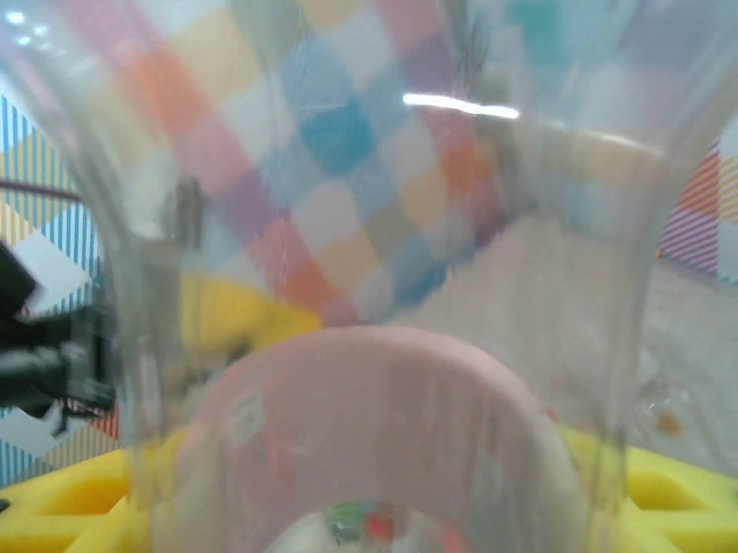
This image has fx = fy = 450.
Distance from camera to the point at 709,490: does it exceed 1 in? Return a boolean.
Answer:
True
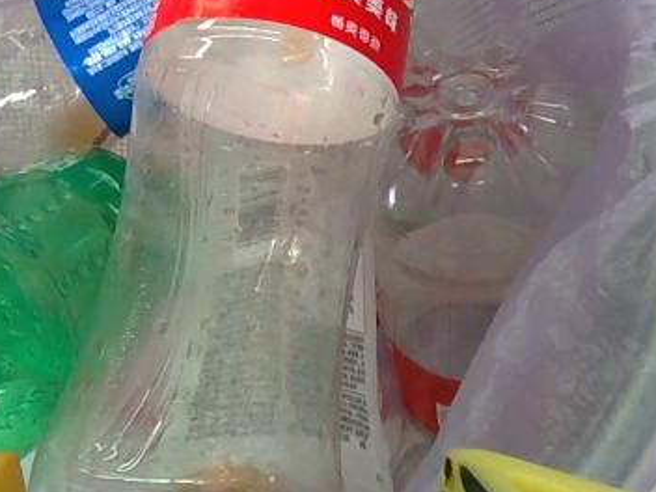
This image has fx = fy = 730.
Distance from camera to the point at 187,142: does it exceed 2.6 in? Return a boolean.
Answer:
True
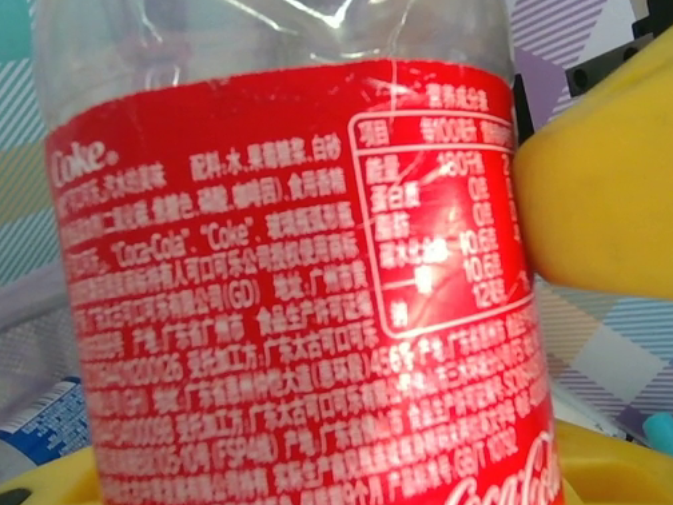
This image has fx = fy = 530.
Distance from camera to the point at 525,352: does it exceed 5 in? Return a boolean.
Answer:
False
